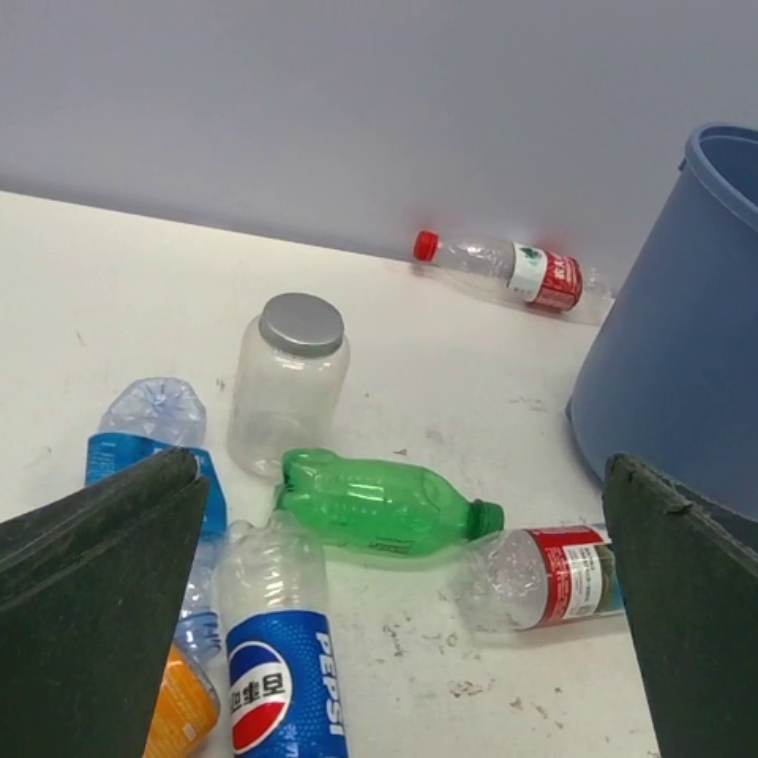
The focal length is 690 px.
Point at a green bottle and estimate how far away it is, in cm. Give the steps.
Position in the image: (378, 506)
Edges: (382, 552), (398, 463)
Apparent size = √((398 − 382)² + (552 − 463)²) = 90 px
Physical size ≈ 6.0 cm
Distance from the camera = focal length × physical size ÷ apparent size = 690 × 6.0 ÷ 90 = 46.0 cm
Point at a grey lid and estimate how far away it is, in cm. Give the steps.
Position in the image: (299, 319)
Edges: (263, 312), (342, 338)
Apparent size = √((342 − 263)² + (338 − 312)²) = 83 px
Physical size ≈ 5.2 cm
Distance from the camera = focal length × physical size ÷ apparent size = 690 × 5.2 ÷ 83 = 43.2 cm
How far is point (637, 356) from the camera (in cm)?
51.1
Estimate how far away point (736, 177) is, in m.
0.561
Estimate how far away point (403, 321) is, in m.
0.683
